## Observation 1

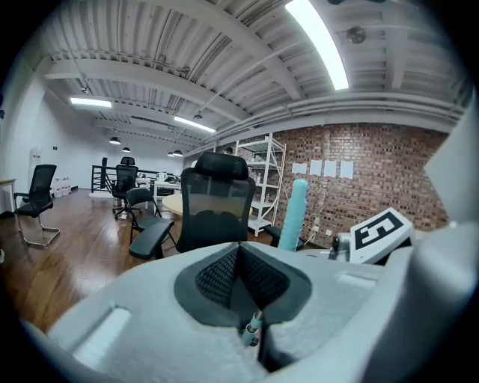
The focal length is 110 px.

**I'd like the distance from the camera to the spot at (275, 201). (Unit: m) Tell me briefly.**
The depth of the spot at (275, 201) is 2.28 m.

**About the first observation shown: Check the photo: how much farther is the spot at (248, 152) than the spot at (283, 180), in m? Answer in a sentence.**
Relative to the spot at (283, 180), the spot at (248, 152) is further back by 0.87 m.

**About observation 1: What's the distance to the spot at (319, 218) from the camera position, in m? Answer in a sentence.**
The camera sees the spot at (319, 218) at a depth of 1.74 m.

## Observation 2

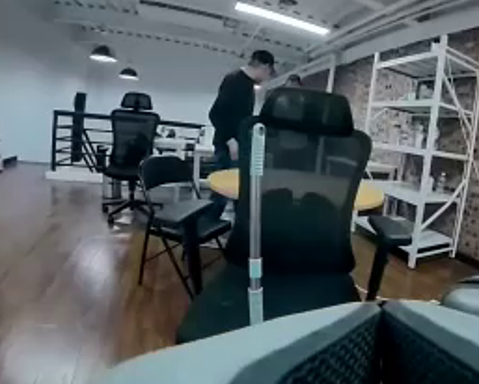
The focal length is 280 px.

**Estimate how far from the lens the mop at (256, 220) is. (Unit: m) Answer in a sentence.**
From the viewpoint of this photo, the mop at (256, 220) is 0.58 m away.

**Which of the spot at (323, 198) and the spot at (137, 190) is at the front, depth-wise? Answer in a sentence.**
Looking at the spot at (323, 198) and the spot at (137, 190), what sits nearer the lens is the spot at (323, 198).

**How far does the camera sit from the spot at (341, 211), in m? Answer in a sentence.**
The camera is separated from the spot at (341, 211) by 0.97 m.

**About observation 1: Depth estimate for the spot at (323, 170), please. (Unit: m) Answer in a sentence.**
The camera sees the spot at (323, 170) at a depth of 1.73 m.

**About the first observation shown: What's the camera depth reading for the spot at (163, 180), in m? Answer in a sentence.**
The camera's distance to the spot at (163, 180) comes out to 2.54 m.

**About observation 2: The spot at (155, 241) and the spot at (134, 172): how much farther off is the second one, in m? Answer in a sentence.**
The spot at (134, 172) sits deeper in the scene than the spot at (155, 241), by 0.44 m.

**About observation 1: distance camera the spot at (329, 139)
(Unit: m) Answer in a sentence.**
The spot at (329, 139) appears at a camera distance of 1.63 m.

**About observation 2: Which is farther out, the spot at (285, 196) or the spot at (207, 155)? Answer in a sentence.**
For the spot at (285, 196) versus the spot at (207, 155), the deeper object is the spot at (207, 155).

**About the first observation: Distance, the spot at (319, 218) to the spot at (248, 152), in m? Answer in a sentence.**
Measured point to point, the spot at (319, 218) and the spot at (248, 152) are 2.49 m apart.

